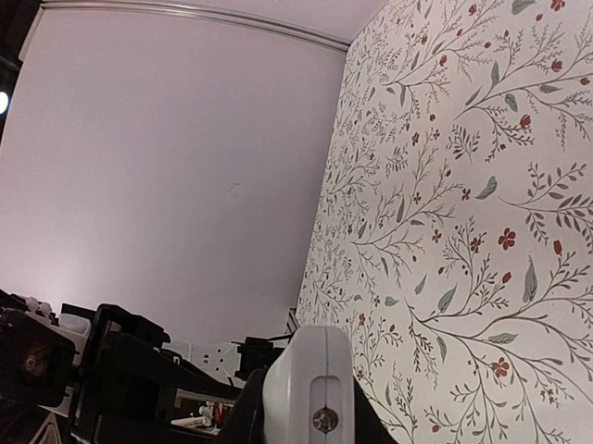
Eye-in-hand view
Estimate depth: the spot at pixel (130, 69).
About 67.9 cm.

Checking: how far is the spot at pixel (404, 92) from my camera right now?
About 40.5 cm.

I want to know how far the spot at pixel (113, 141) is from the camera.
About 69.0 cm.

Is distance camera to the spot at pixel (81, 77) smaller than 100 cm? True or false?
True.

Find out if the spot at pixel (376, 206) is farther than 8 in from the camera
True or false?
True.

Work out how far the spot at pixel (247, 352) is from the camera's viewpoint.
About 54.8 cm.

